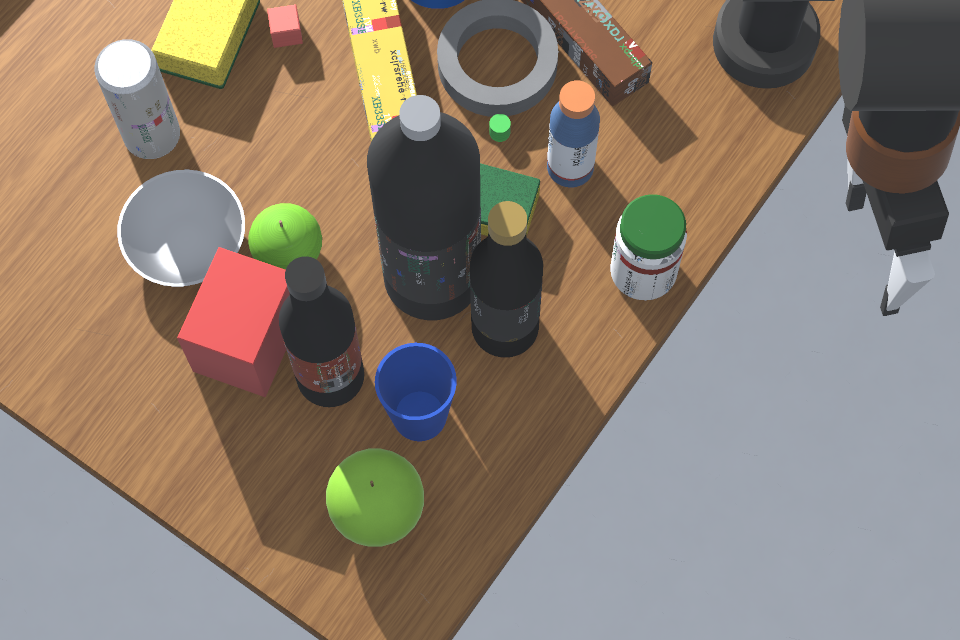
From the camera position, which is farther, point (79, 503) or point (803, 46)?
point (79, 503)

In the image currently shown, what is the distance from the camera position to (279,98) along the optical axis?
5.416 ft

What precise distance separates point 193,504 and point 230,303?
6.98 inches

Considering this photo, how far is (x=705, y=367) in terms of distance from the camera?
2537 mm

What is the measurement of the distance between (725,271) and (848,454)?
1.055 feet

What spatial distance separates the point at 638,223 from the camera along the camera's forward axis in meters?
1.487

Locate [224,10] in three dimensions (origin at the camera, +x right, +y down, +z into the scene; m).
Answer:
(-0.237, -0.287, 1.640)

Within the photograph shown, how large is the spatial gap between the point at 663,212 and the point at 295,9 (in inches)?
16.40

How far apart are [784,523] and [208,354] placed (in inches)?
47.05

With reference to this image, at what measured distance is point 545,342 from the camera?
156.3cm

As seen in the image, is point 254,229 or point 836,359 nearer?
point 254,229

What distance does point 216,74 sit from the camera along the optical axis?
5.338 ft

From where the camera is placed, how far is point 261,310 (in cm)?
148.2

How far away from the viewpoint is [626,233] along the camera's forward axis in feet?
4.867

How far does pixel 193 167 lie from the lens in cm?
162.6

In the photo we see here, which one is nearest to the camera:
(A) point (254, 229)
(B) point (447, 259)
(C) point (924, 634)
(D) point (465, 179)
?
(D) point (465, 179)

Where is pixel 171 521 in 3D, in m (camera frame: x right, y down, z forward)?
(-0.263, 0.172, 1.506)
